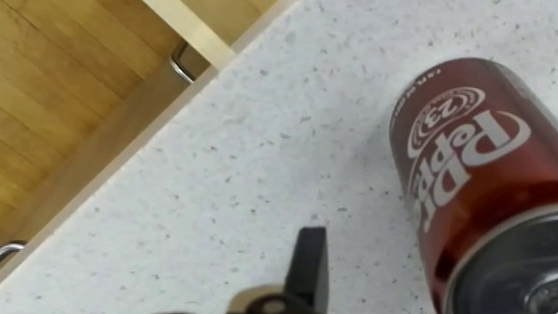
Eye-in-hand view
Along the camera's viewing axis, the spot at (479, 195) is 5.2 inches out.
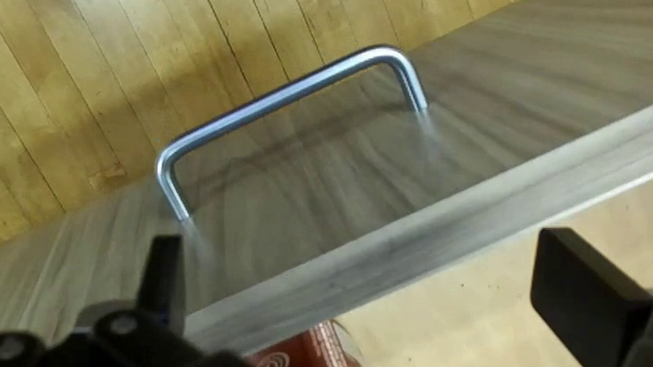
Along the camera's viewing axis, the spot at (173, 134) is 38.6 inches out.
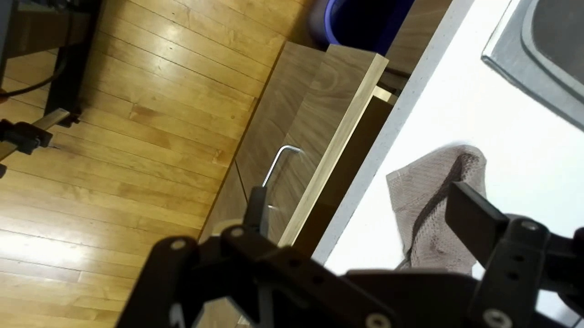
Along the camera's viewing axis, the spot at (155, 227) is 51.1 inches out.
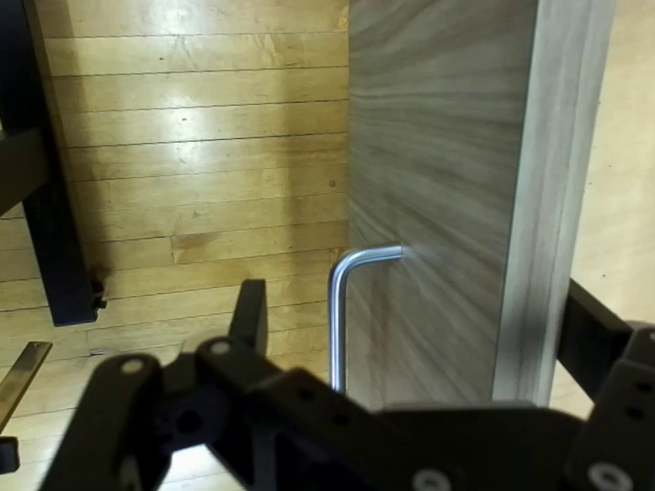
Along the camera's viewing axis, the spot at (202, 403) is 4.5 inches out.
